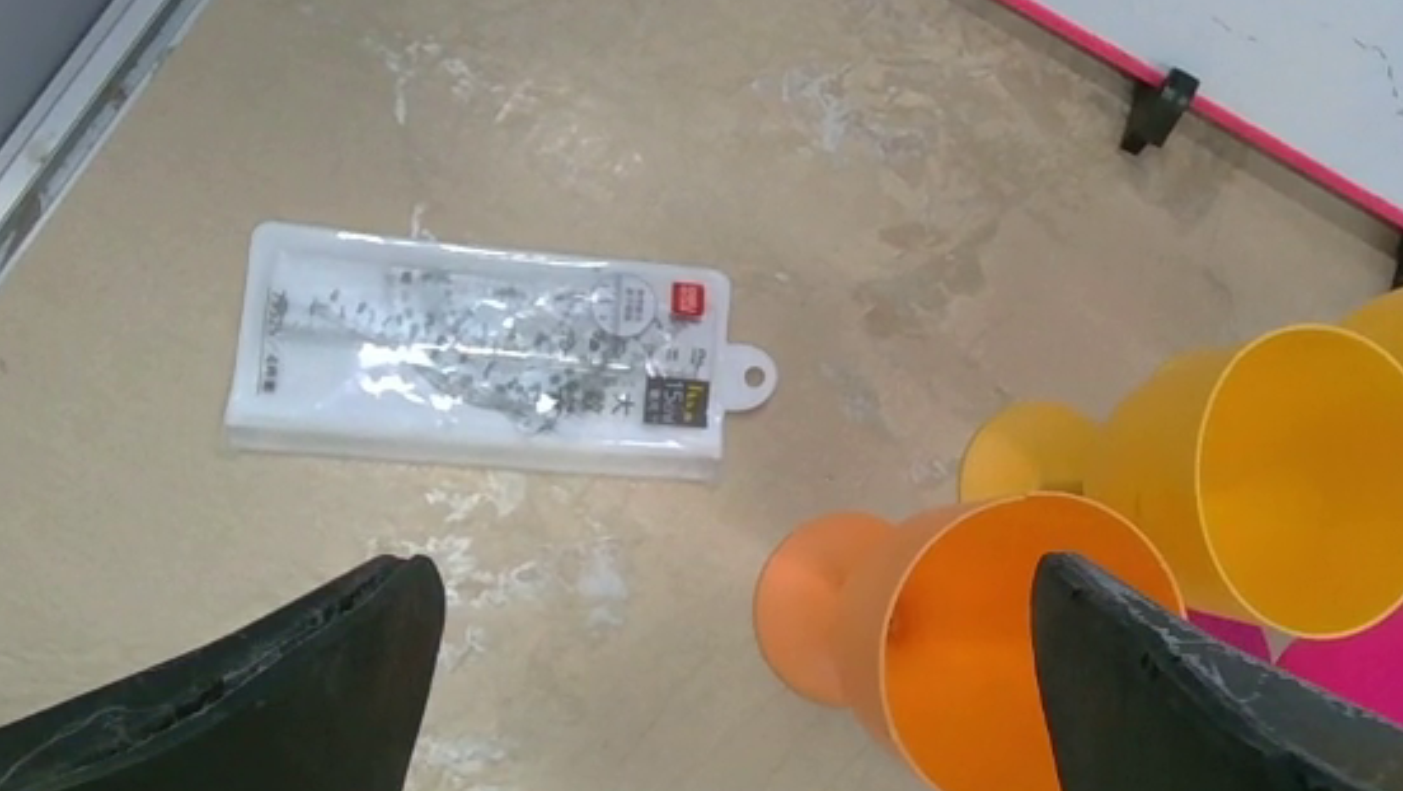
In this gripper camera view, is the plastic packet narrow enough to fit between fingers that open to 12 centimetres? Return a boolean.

true

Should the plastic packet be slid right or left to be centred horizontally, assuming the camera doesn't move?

right

